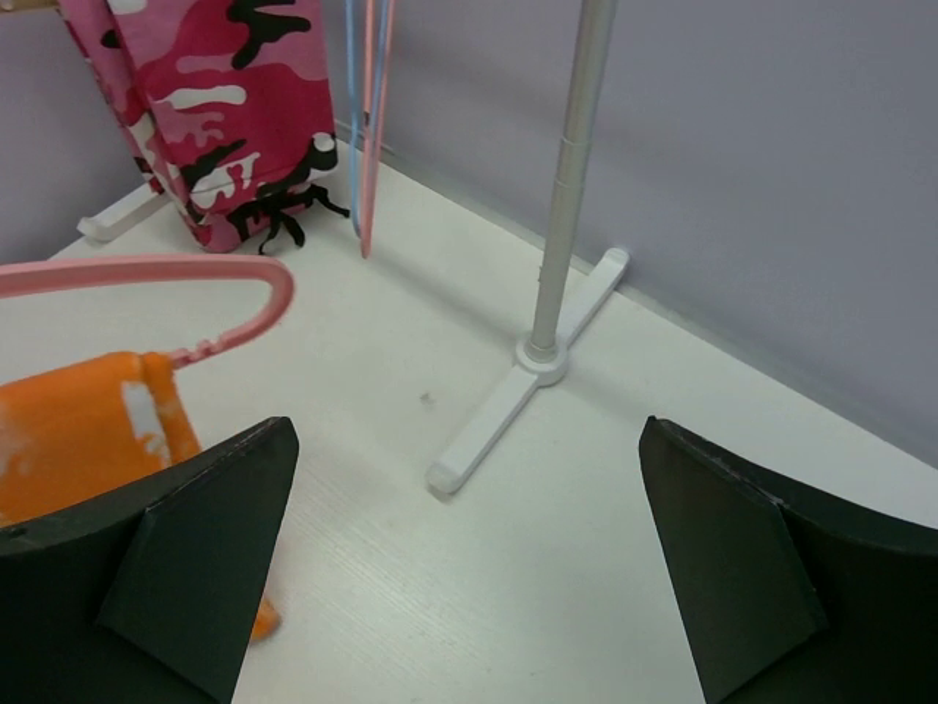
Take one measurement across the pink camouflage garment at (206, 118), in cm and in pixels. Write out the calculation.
Real size ≈ 21.6 cm
Edges: (122, 130), (330, 102)
Size in the image = √((330 - 122)² + (130 - 102)²) = 210 px
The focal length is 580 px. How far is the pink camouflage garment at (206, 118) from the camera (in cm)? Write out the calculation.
Depth = focal length × real size / size in the image = 580 × 21.6 / 210 = 59.7 cm
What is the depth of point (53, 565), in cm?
6.5
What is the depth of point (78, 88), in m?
0.645
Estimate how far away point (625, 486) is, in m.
0.565
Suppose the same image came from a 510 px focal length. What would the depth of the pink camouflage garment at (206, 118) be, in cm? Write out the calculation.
Depth = focal length × real size / size in the image = 510 × 21.6 / 210 = 52.5 cm
